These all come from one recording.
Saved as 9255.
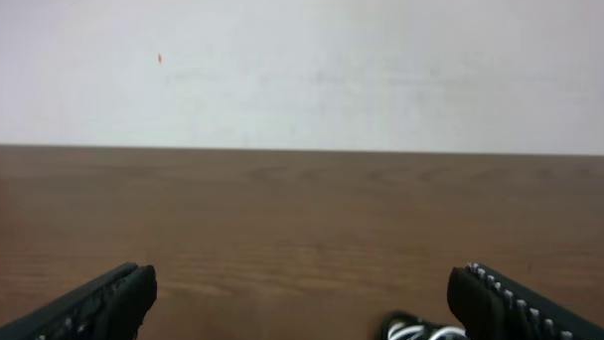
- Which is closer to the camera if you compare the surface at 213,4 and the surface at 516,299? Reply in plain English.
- Of the surface at 213,4 and the surface at 516,299, the lower depth value goes to the surface at 516,299.
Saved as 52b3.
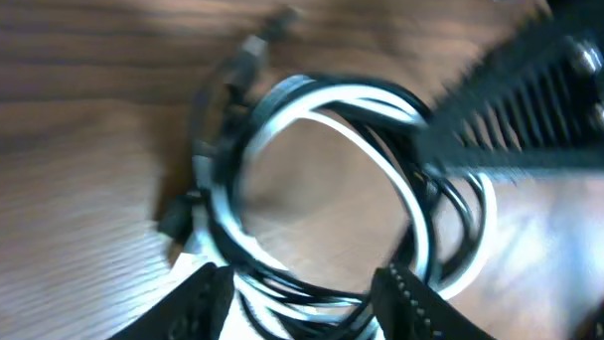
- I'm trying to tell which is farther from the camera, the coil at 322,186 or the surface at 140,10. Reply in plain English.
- In terms of distance to the camera, between the coil at 322,186 and the surface at 140,10 the larger belongs to the coil at 322,186.
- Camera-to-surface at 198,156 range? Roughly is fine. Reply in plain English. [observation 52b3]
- The estimated depth of the surface at 198,156 from the camera is 17 centimetres.
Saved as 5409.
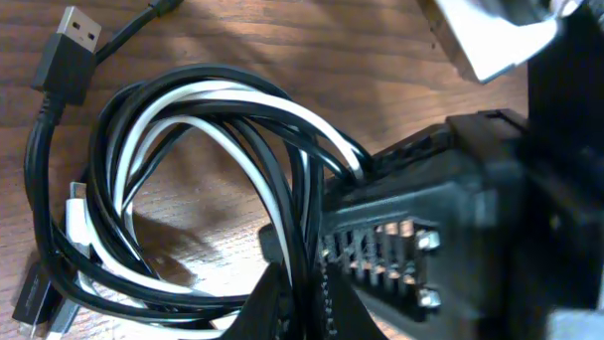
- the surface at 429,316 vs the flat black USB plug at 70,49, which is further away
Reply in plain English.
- Of the two, the surface at 429,316 and the flat black USB plug at 70,49, the farther is the flat black USB plug at 70,49.
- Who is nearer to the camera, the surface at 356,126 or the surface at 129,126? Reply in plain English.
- Of the surface at 356,126 and the surface at 129,126, the one in front from the camera's view is the surface at 129,126.
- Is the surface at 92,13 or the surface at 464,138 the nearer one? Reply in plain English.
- Of the surface at 92,13 and the surface at 464,138, the one in front from the camera's view is the surface at 464,138.
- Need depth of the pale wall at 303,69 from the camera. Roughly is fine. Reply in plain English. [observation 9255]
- The camera sees the pale wall at 303,69 at a depth of 55 centimetres.
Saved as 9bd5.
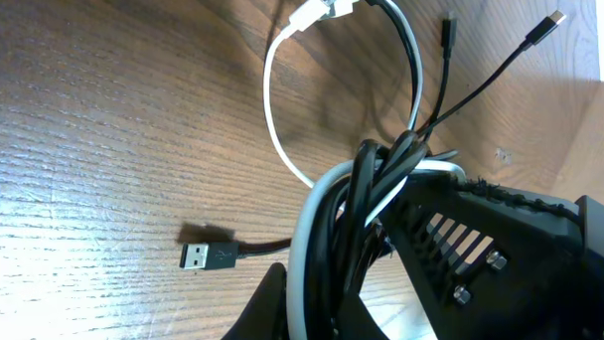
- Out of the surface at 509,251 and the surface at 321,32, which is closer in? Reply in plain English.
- Checking the surface at 509,251 against the surface at 321,32, the one with less depth is the surface at 509,251.
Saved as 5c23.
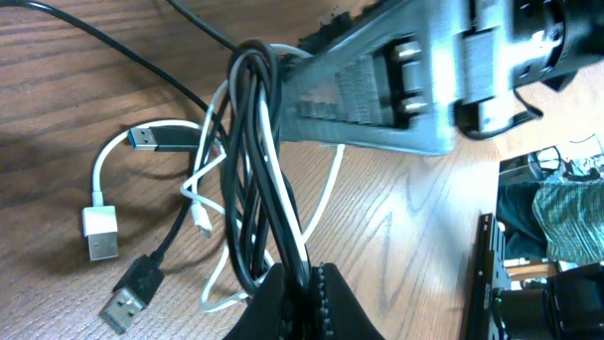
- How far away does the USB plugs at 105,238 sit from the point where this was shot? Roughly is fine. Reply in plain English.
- The USB plugs at 105,238 has a depth from the camera of 16 centimetres.
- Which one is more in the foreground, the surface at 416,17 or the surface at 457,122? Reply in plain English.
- Weighing the surface at 416,17 against the surface at 457,122 for camera distance, the nearer is the surface at 416,17.
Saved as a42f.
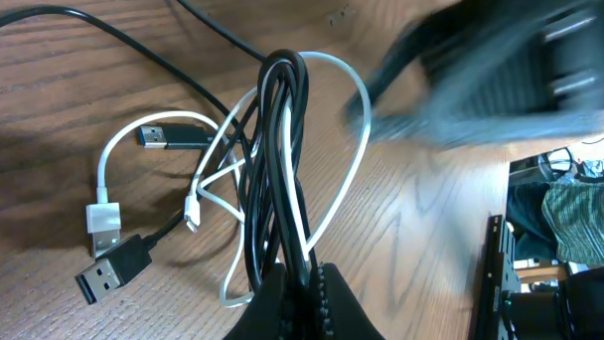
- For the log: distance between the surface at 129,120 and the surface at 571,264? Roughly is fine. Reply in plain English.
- Between the surface at 129,120 and the surface at 571,264, the distance is 196 centimetres.
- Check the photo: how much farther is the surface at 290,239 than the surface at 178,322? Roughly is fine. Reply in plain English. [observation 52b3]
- The surface at 290,239 is more remote from the camera than the surface at 178,322 by 13 centimetres.
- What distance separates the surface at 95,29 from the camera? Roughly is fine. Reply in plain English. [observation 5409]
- The scene depth at the surface at 95,29 is 13 centimetres.
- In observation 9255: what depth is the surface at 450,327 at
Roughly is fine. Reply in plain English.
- The depth of the surface at 450,327 is 27 centimetres.
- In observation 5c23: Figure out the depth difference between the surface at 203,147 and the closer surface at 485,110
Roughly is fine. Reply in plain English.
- Relative to the surface at 485,110, the surface at 203,147 is further back by 7 centimetres.
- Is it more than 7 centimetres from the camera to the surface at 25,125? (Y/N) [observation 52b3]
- Y
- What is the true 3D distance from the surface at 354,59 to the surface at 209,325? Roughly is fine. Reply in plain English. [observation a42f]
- The actual distance between the surface at 354,59 and the surface at 209,325 is close to 34 centimetres.
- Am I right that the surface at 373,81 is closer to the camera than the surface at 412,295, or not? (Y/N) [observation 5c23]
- Y
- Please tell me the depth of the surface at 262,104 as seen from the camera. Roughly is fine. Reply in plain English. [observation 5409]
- The range from the camera to the surface at 262,104 is 10 centimetres.
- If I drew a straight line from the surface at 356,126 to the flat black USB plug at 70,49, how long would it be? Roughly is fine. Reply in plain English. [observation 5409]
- In the real scene, the surface at 356,126 and the flat black USB plug at 70,49 are separated by 15 centimetres, point to point.
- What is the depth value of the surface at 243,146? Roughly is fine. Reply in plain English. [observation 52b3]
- The image puts the surface at 243,146 at a depth of 13 centimetres.
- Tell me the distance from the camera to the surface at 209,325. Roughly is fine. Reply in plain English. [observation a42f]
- The surface at 209,325 appears at a camera distance of 18 centimetres.
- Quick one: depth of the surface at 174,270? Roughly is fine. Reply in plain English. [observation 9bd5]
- The distance from the camera to the surface at 174,270 is 17 centimetres.
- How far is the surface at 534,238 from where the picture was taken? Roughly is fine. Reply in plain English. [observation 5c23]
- The surface at 534,238 appears at a camera distance of 162 centimetres.
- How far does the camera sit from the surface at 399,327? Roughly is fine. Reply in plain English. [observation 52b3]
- Measured from the camera, the surface at 399,327 is 9 centimetres away.
